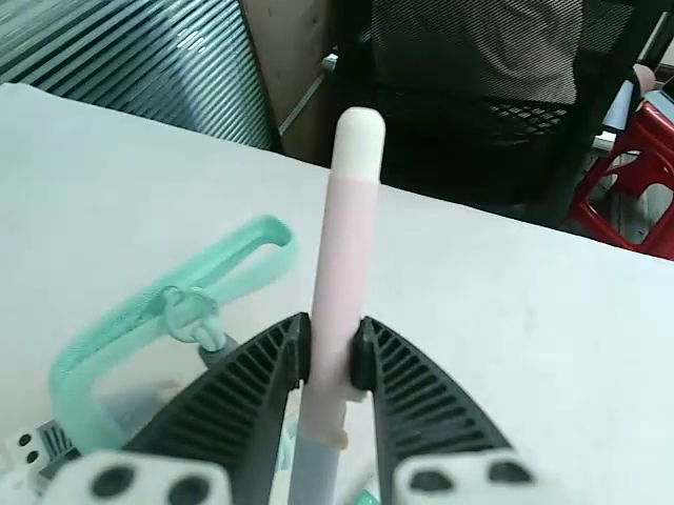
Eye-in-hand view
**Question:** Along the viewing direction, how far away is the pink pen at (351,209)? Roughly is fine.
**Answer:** I'd say 0.13 metres.

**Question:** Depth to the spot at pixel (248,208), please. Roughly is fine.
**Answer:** Roughly 0.51 metres from the viewpoint.

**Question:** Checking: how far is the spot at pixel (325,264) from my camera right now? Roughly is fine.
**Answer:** I'd say 0.14 metres.

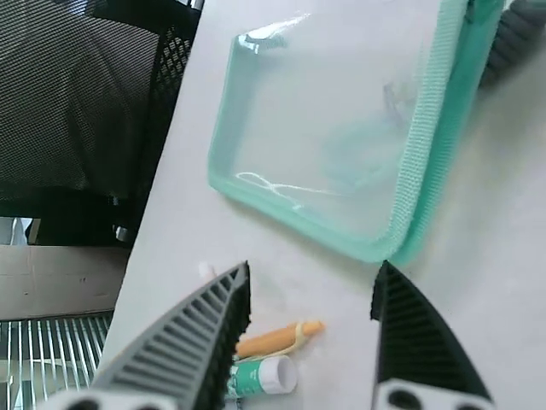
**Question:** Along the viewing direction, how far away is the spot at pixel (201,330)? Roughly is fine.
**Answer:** I'd say 0.10 metres.

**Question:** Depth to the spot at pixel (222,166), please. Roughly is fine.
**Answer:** Roughly 0.32 metres from the viewpoint.

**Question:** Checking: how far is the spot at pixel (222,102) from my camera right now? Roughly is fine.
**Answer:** I'd say 0.33 metres.

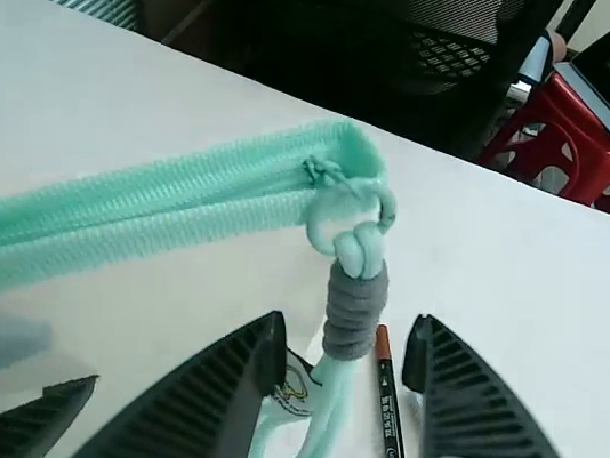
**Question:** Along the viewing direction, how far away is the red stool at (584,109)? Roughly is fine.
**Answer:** I'd say 0.95 metres.

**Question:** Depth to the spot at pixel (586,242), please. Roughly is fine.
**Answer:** Roughly 0.42 metres from the viewpoint.

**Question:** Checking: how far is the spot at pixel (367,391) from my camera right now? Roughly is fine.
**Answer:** I'd say 0.31 metres.

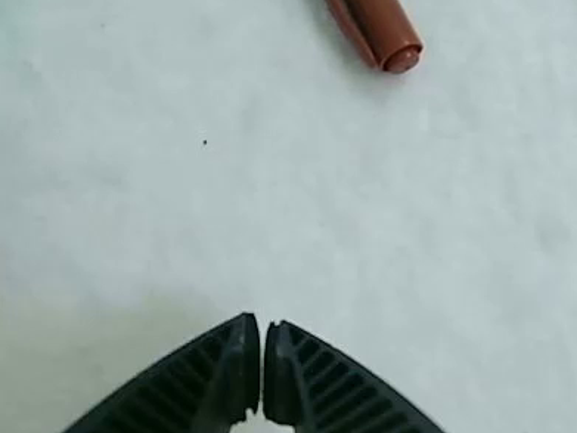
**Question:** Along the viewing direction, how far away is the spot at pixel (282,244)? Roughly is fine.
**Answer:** I'd say 0.16 metres.

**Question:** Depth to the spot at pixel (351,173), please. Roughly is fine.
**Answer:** Roughly 0.16 metres from the viewpoint.

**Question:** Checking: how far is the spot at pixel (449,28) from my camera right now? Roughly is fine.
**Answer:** I'd say 0.18 metres.

